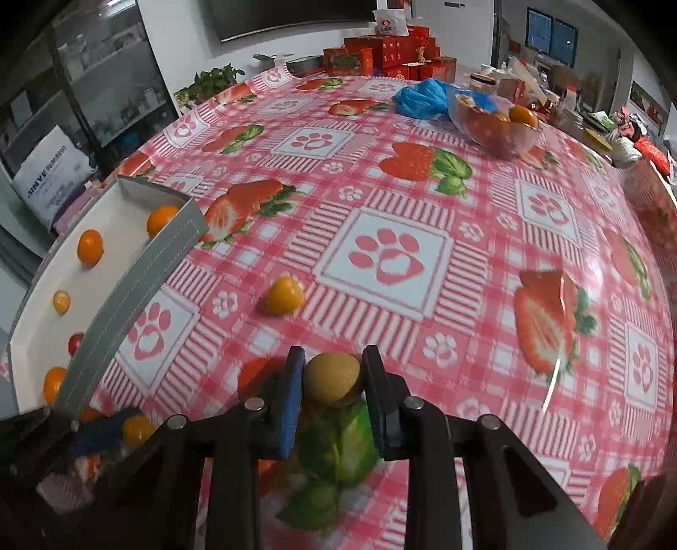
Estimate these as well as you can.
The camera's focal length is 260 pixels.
- Quick one: is the loose orange fruit at (284, 294) under 0.43 inches wide?
a) No
b) Yes
- a
- Of the two, the brown kiwi at (333, 378) and the tray at (127, 292), which one is farther back?
a) the tray
b) the brown kiwi
- a
- Please report the distance between the lens and the loose orange fruit at (284, 294).
a) 7.9 inches
b) 5.5 inches
- b
